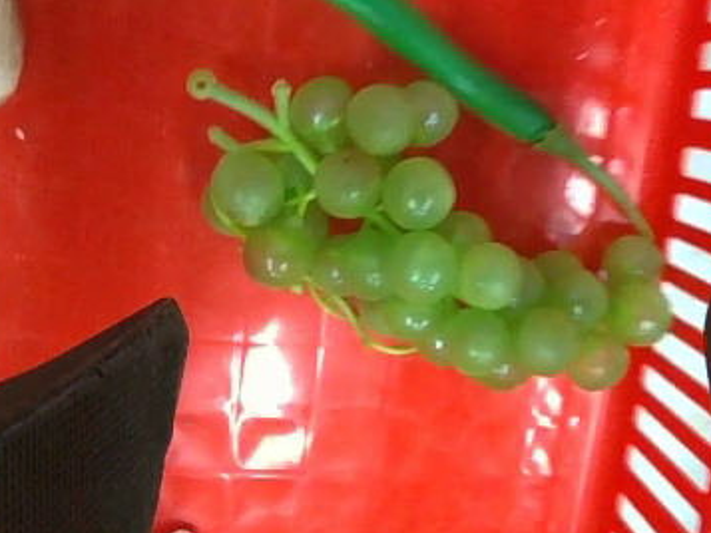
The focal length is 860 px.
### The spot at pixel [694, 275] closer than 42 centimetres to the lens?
Yep.

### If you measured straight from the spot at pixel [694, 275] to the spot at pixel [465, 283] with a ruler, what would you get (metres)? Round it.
~0.08 metres

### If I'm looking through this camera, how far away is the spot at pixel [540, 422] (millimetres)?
Somewhere near 289 millimetres.

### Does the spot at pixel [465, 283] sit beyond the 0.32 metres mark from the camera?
Nope.

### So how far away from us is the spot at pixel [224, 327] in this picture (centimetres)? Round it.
About 27 centimetres.

